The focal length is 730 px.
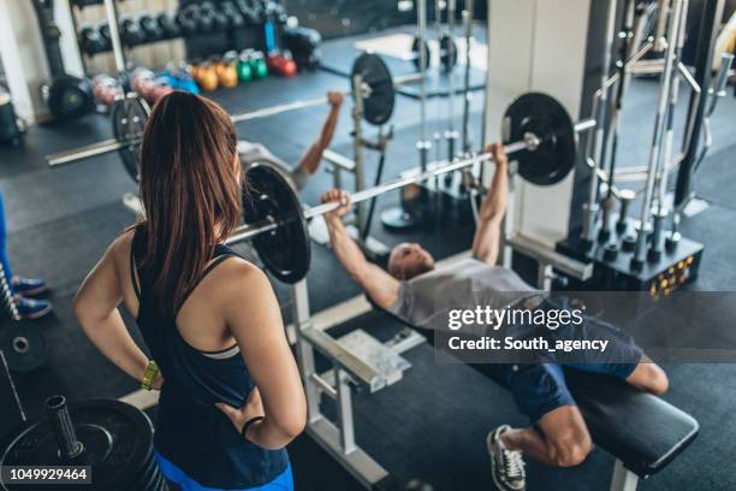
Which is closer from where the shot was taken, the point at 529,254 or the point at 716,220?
the point at 529,254

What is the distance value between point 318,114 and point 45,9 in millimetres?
2405

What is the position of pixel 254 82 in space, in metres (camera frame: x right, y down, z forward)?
(-1.16, -1.67, 7.43)

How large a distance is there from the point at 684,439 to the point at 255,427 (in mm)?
1140

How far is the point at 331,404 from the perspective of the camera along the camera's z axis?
272cm

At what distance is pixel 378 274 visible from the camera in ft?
7.41

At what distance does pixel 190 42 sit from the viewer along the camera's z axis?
7.72m

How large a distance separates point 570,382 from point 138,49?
6.64 m

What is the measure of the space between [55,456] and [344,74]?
6.25m

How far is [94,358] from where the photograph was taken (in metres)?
3.04

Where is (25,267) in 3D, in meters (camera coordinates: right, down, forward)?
(-1.82, 0.12, 3.86)

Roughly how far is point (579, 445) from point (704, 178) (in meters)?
3.02

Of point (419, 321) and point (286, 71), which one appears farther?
point (286, 71)

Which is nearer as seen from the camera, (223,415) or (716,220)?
(223,415)

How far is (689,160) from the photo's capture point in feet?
10.7

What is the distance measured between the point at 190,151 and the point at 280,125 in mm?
5058

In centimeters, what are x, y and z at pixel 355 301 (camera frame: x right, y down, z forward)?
(-6, 25, 325)

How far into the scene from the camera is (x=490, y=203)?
2.62 m

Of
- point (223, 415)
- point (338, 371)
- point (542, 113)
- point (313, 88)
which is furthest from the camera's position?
point (313, 88)

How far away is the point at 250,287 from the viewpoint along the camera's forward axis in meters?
1.11

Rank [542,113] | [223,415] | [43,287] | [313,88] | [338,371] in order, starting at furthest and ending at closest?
[313,88] > [43,287] > [542,113] > [338,371] > [223,415]

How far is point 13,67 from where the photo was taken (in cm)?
620

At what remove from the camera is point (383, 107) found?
3.52 m
